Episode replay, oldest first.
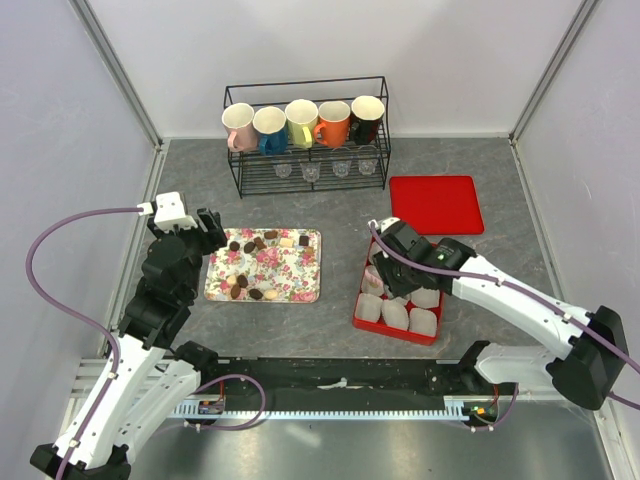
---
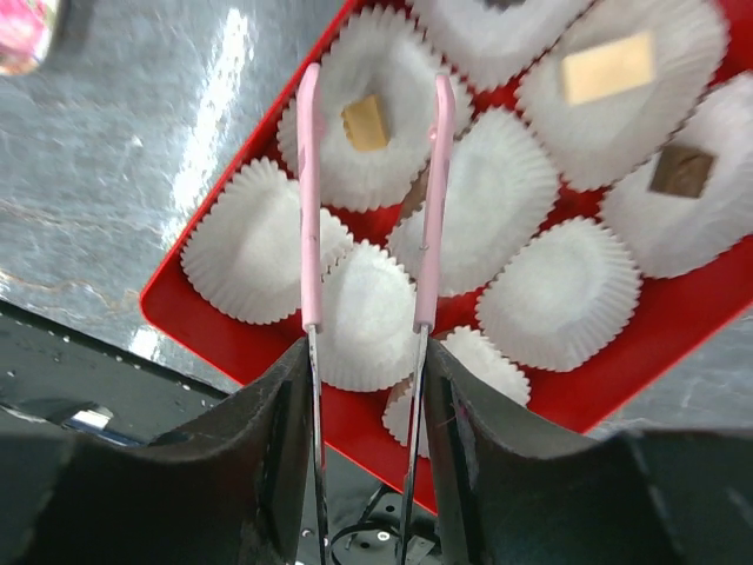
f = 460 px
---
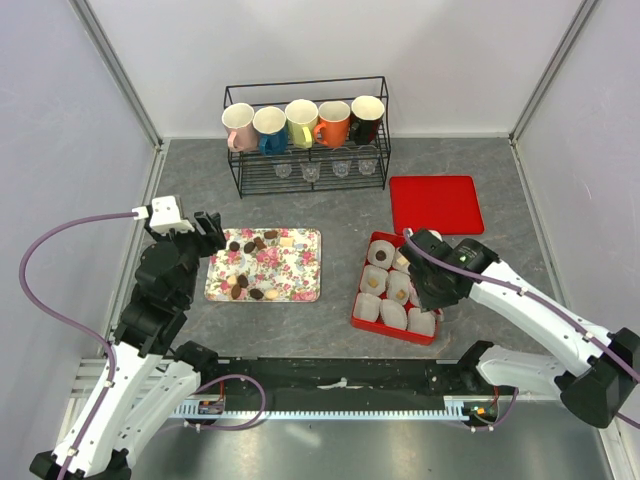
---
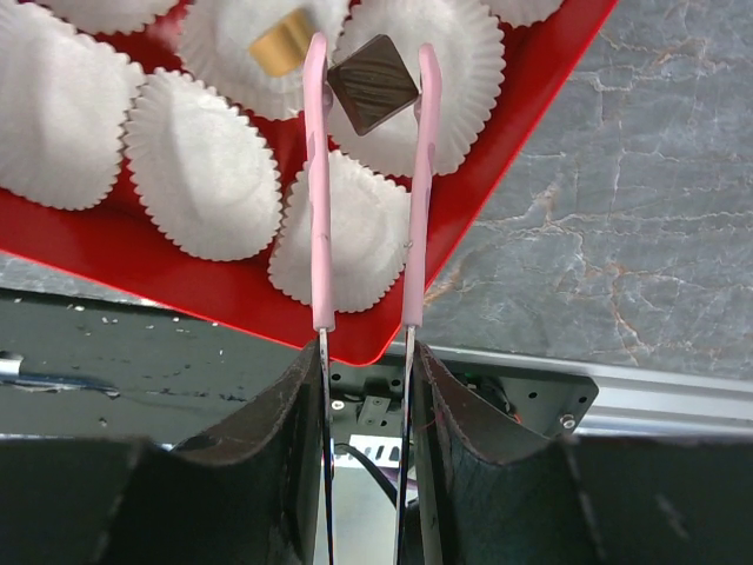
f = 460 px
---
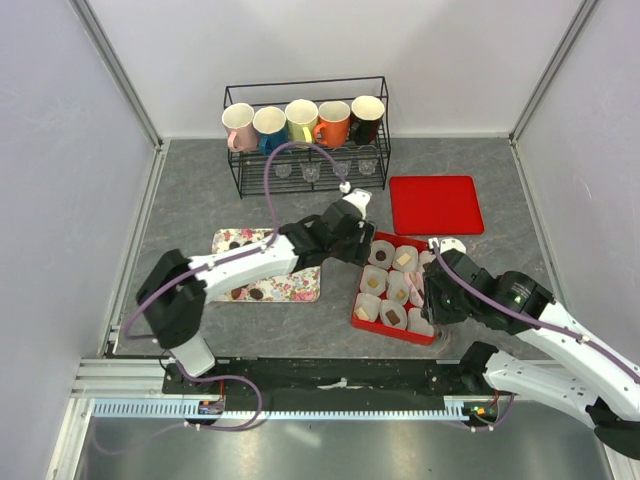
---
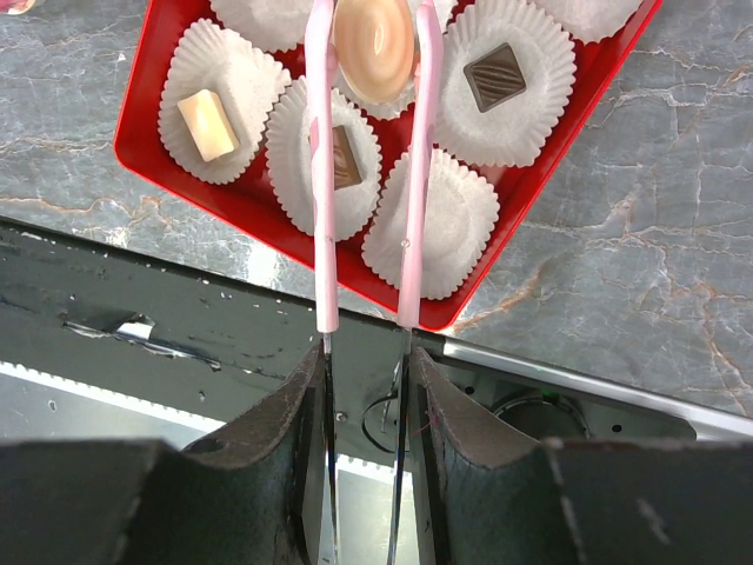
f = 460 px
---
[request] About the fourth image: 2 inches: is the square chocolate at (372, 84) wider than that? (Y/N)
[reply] N.
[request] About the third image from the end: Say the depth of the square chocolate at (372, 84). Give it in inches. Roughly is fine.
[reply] Roughly 6 inches.
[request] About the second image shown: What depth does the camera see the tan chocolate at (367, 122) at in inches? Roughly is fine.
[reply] Roughly 8 inches.
